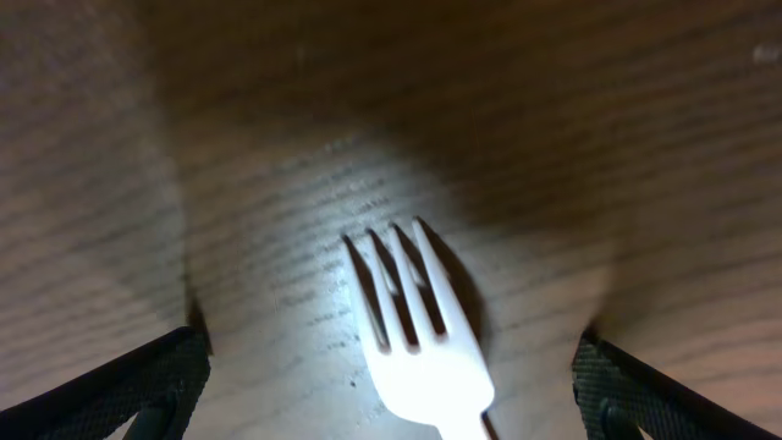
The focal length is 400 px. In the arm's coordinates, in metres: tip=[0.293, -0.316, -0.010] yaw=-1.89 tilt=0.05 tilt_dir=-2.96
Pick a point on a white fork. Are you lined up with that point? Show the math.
White fork: at (430, 377)
Where the gripper would land: (386, 363)
Gap right in the image ≈ 0.009 m
Gap up in the image ≈ 0.004 m
Image right, in the arm's axes = (cos(yaw), sin(yaw)) = (cos(-1.89), sin(-1.89)) = (-0.314, -0.949)
Image up, in the arm's axes = (-sin(yaw), cos(yaw)) = (0.949, -0.314)
Move = gap right × image right + gap up × image up = 0.009 × (-0.314, -0.949) + 0.004 × (0.949, -0.314) = (0.001, -0.010) m
Target = tip + move = (0.293, -0.316) + (0.001, -0.010) = (0.294, -0.326) m
Distance to move = √(0.001² + (-0.010)²) = 0.010 m
Lined up (within 0.02 m)? 0.010 < 0.02, so yes
